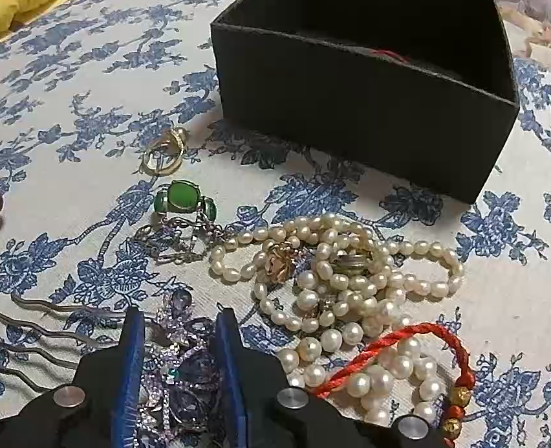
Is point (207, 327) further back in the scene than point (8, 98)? no
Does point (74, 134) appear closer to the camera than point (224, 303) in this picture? no
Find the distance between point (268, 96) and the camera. ~16.9 cm
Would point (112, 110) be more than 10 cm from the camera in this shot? yes
